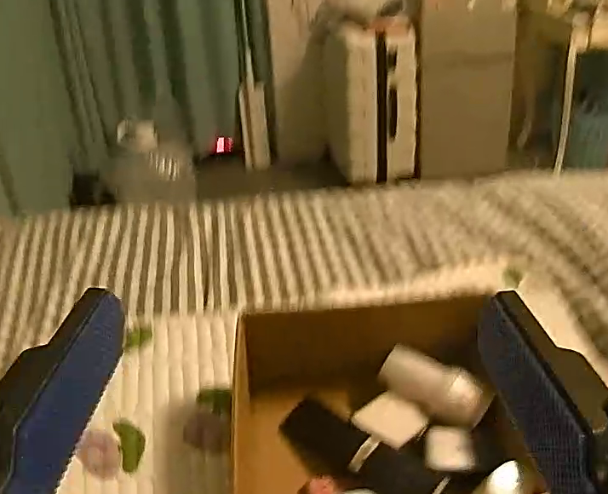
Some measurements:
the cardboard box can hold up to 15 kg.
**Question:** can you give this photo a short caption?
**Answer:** an open box of odds and ends sits on a bed between two gripper fingers.

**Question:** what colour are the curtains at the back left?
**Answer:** they're a teal green.

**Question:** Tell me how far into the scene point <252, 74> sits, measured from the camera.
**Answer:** About 2.20 metres

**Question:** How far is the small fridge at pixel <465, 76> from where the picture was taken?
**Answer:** About 1.85 metres

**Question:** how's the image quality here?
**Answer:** it's pretty soft and blurry, with dim, warm indoor light.

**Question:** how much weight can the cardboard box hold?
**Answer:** up to 15 kg

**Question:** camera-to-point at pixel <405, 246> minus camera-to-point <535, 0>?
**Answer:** About -1.30 metres

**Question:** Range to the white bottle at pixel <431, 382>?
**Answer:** About 0.43 metres

